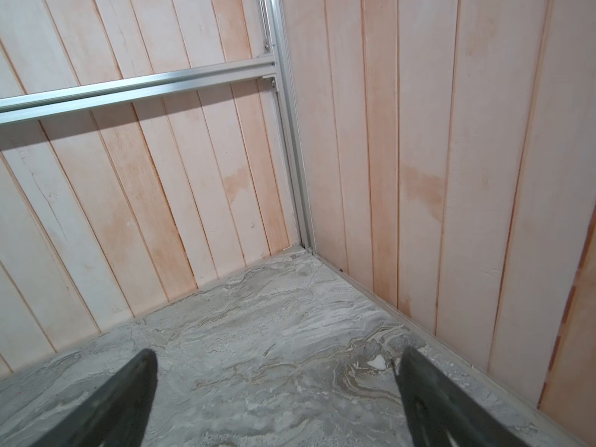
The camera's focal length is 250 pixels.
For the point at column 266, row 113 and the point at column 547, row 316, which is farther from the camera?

The point at column 266, row 113

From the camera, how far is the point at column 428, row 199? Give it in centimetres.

32.9 centimetres

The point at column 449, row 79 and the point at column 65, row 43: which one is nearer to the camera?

The point at column 449, row 79

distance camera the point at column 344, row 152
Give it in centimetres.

42.8 centimetres

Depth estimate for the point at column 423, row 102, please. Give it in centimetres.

29.2 centimetres

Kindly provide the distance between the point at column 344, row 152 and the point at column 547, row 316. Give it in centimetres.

30.3 centimetres

